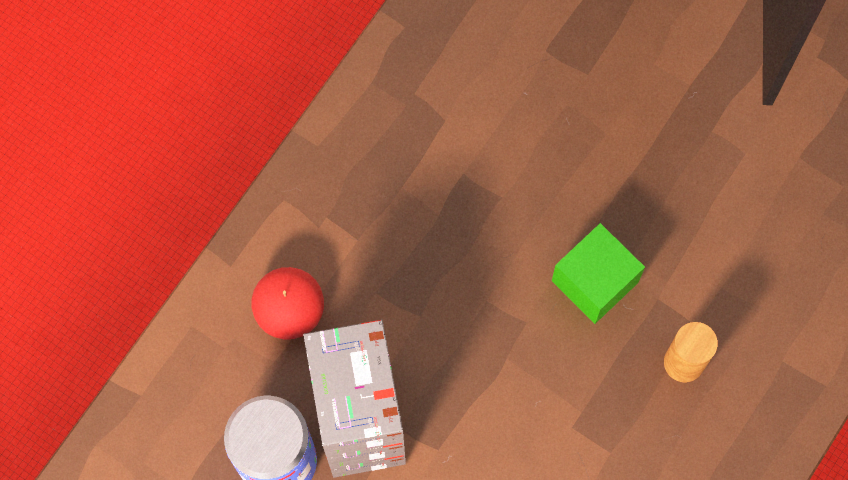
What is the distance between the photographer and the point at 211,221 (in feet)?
8.61

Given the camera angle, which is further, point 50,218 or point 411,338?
point 50,218

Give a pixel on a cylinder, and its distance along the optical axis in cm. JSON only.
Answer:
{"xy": [690, 352], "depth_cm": 153.2}

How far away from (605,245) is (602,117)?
143 millimetres

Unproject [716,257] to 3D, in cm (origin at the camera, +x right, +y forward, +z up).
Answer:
(25.4, 163.3, -1.5)

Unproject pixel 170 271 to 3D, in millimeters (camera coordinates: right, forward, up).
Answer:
(-351, 2606, -44)

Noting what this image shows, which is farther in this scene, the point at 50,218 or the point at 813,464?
the point at 50,218

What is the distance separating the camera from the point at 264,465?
4.797ft

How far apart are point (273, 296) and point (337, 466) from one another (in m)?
0.15

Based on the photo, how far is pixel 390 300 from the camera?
1623mm

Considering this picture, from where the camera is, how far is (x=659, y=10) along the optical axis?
1.70 meters

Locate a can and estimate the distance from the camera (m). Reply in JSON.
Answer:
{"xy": [270, 441], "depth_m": 1.467}

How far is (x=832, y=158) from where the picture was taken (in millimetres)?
1657

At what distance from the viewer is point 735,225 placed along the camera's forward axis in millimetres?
1641

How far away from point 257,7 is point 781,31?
1.38m

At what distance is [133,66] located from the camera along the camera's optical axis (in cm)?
268.9

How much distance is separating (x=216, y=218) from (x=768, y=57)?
49.63 inches

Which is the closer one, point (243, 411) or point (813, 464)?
point (243, 411)

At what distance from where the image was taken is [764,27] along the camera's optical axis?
153.4 centimetres
